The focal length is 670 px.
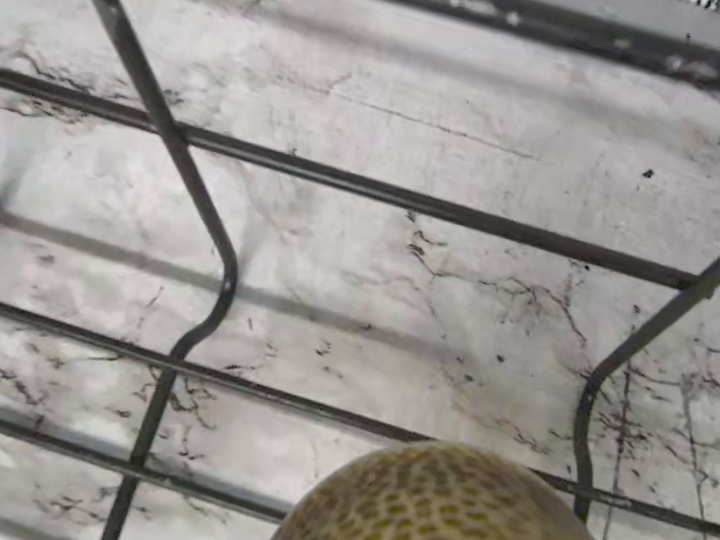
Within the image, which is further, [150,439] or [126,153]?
[126,153]

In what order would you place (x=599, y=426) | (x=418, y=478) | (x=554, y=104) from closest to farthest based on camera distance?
(x=418, y=478) < (x=599, y=426) < (x=554, y=104)

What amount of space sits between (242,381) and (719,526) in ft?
0.460

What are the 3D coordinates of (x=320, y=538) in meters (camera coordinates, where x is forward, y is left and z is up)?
(0.084, 0.004, -0.031)

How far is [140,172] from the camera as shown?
216 mm

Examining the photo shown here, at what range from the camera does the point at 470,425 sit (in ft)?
0.624

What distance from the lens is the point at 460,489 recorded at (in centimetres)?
8.4

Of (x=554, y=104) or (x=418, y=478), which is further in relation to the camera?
(x=554, y=104)

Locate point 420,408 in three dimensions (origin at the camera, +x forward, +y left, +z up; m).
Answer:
(0.192, -0.018, -0.037)

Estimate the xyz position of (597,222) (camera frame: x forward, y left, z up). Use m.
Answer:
(0.201, -0.074, 0.014)

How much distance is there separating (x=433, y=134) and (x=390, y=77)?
2.3 cm

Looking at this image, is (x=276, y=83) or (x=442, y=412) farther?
(x=276, y=83)

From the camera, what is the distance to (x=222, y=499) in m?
0.175

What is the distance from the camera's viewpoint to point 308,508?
3.60 inches

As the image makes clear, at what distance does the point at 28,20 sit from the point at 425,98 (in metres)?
0.132

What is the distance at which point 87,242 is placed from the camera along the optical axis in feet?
0.697

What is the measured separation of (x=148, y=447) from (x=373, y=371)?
0.065 metres

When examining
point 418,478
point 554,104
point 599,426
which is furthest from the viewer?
point 554,104

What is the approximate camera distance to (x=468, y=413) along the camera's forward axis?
191 mm

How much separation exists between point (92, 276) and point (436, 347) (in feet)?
0.340

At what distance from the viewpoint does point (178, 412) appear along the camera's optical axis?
0.198 m

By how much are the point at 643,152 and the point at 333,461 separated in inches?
5.15

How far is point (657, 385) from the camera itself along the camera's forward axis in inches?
7.42
